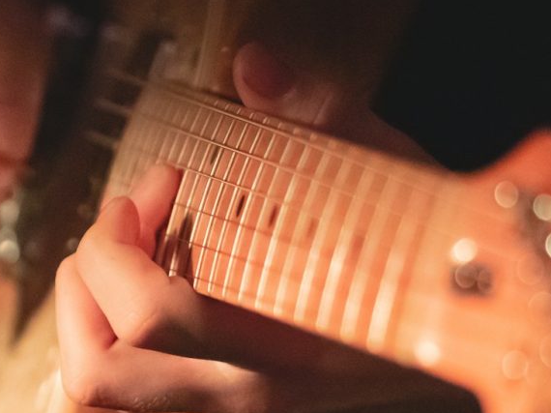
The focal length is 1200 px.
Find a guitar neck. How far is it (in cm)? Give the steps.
Pixel: (314, 230)
Endpoints: (126, 131), (506, 338)
Apparent span = sqrt((506 - 126)^2 + (338 - 131)^2) = 433 px
Actual span: about 19.7 cm
Distance from the camera = focal length * actual span / apparent span = 1200 * 19.7 / 433 = 54.6 cm
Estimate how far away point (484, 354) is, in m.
0.49
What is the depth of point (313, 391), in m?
0.65
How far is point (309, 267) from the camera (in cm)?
54.6
